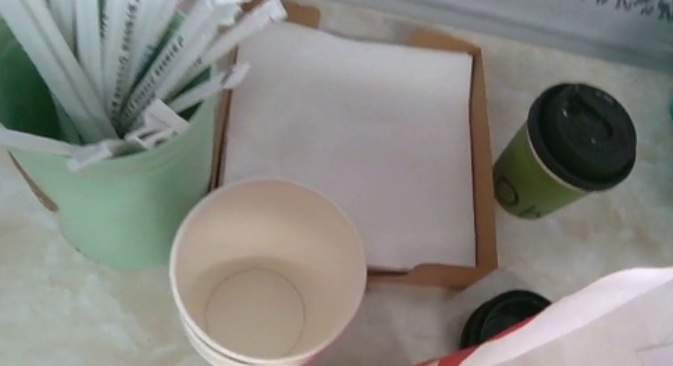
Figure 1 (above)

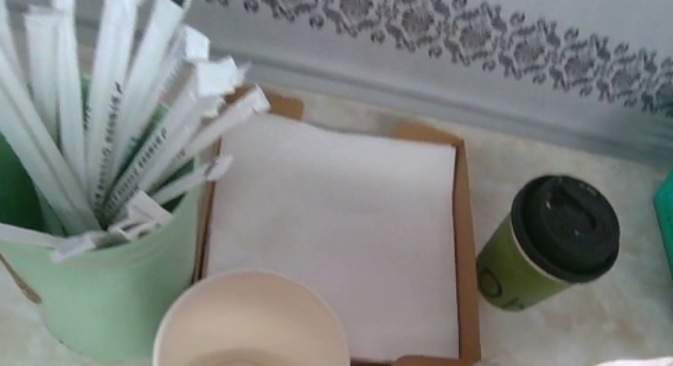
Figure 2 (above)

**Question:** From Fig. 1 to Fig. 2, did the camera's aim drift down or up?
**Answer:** up

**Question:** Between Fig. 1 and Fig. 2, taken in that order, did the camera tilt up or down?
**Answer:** up

